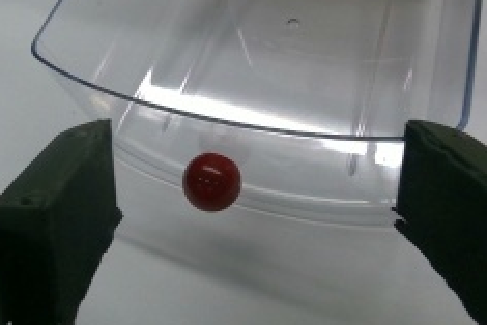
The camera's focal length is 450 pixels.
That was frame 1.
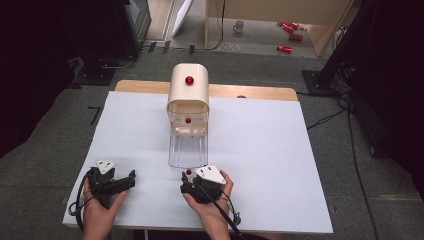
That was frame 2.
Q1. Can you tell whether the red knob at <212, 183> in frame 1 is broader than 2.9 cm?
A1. nope

